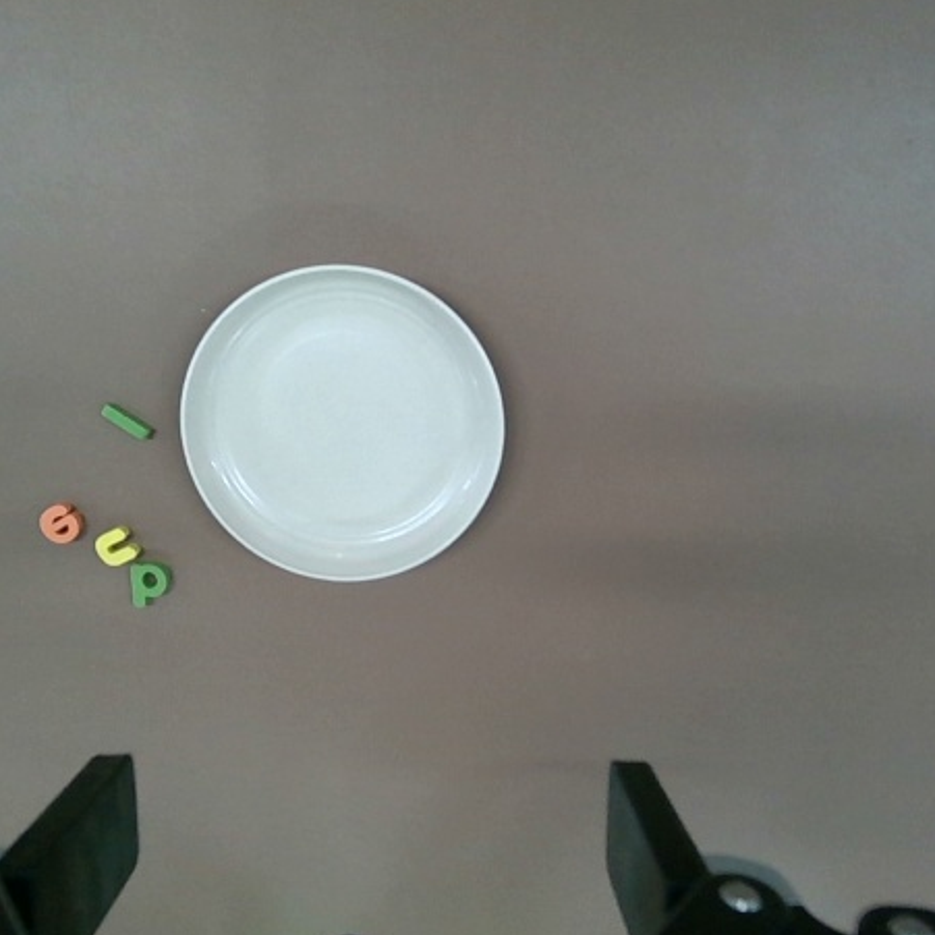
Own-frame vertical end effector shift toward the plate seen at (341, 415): Up.
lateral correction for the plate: Left.
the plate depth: 50.9 cm.
